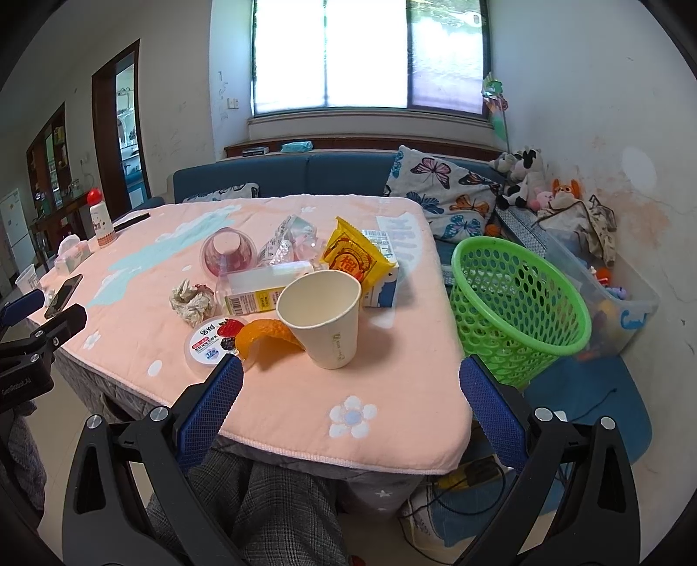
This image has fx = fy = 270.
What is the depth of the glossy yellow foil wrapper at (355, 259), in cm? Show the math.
Actual size: about 7.8 cm
Edges: (330, 236), (379, 281)
Apparent size = sqrt((379 - 330)^2 + (281 - 236)^2) = 67 px
Distance = focal length * actual size / apparent size = 270 * 7.8 / 67 = 31.4 cm
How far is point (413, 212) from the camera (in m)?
0.66
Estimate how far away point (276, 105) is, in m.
1.92
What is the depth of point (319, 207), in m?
0.69
